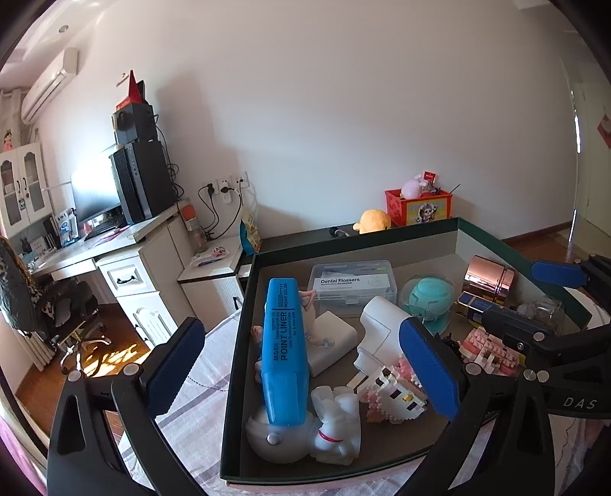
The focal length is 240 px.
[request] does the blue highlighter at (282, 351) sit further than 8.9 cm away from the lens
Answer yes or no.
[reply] Yes.
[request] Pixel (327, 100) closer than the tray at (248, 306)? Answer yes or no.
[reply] No.
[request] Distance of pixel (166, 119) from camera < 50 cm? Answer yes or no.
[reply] No.
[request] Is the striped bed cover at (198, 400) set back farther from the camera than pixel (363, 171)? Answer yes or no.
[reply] No.
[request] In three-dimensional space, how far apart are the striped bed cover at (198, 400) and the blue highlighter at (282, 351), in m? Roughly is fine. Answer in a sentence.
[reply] The segment joining the striped bed cover at (198, 400) and the blue highlighter at (282, 351) has a length of 0.11 m.
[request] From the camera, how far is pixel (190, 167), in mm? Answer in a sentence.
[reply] Pixel (190, 167) lies at roughly 1140 mm from the camera.
